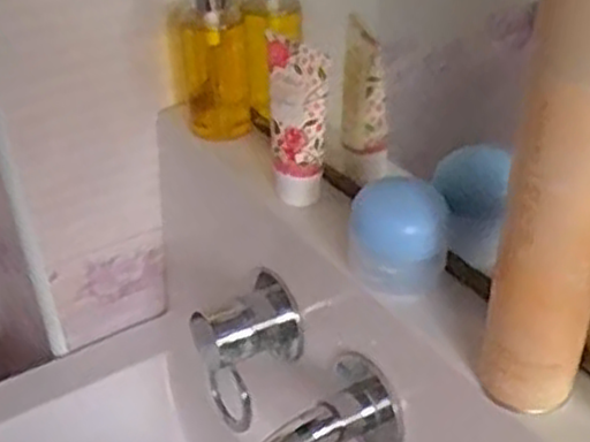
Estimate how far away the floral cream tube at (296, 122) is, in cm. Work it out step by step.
Opposite edges: (299, 42), (299, 208)
True span ≈ 10.6 cm
Span in the image = 208 - 42 = 166 px
Focal length ≈ 870 px
Depth = focal length · true span / span in the image = 870 · 10.6 / 166 = 55.6 cm
